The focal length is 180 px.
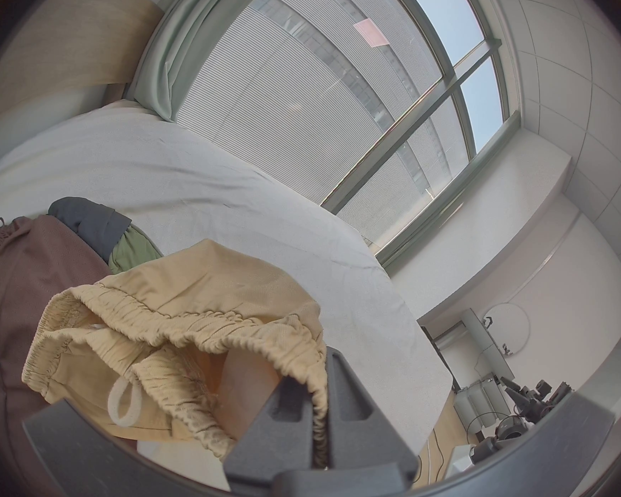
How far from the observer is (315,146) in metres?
1.237

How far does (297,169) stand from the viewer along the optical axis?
1.315 meters

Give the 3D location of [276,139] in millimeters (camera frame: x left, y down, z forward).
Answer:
(226, -726, 1116)

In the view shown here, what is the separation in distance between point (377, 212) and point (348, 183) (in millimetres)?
499

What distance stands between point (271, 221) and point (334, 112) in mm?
988

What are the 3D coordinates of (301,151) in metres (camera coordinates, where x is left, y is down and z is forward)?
(0.065, -0.692, 1.233)

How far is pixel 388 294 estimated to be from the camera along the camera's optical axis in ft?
3.424

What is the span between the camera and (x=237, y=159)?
0.946 meters

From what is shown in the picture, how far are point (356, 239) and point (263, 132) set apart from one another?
103.4 centimetres

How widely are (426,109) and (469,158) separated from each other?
1.142m

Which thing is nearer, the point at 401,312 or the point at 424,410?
the point at 424,410

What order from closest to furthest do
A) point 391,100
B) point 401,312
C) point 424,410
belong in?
1. point 424,410
2. point 401,312
3. point 391,100

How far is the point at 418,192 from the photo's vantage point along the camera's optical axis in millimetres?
1750

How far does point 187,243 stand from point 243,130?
99.0 cm

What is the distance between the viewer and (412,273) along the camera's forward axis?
1.954 metres

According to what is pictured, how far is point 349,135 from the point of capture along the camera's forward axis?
1.248m

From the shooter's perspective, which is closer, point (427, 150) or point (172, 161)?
point (172, 161)

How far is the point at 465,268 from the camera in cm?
155.2

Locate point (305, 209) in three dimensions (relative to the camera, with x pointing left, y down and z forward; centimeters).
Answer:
(3.1, -23.2, 108.9)

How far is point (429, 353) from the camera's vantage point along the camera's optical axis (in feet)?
2.681

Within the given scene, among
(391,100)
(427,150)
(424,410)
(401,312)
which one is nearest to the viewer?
(424,410)

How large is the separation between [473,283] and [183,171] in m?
2.661

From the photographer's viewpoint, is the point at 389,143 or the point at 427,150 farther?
the point at 427,150
